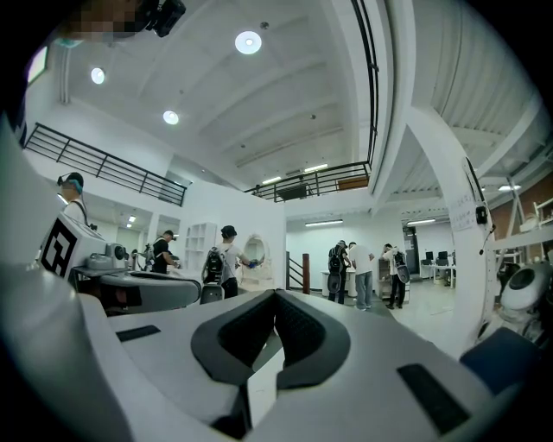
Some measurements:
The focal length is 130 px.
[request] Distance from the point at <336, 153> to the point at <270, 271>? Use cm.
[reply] 637
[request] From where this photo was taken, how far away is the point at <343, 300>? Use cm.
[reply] 267
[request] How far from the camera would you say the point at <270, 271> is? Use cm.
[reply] 201
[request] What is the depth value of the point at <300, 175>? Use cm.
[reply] 400
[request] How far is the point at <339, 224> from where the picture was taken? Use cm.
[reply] 424
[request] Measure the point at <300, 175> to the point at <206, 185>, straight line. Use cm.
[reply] 289
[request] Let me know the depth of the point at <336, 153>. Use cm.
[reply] 562
